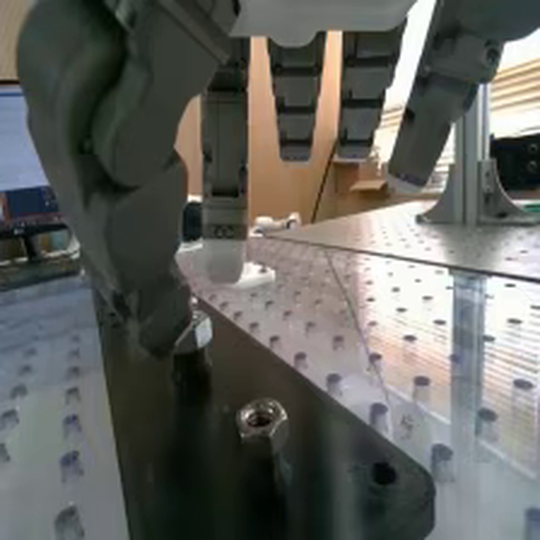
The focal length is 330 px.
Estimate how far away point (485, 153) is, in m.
0.420
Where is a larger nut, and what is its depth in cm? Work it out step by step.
Position in the image: (256, 432)
Edges: (239, 427), (288, 427)
Apparent size = 288 - 239 = 49 px
Physical size ≈ 1.2 cm
Distance from the camera = focal length · physical size / apparent size = 330 · 1.2 / 49 = 8.1 cm
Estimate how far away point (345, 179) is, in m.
3.394
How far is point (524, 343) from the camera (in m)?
0.148
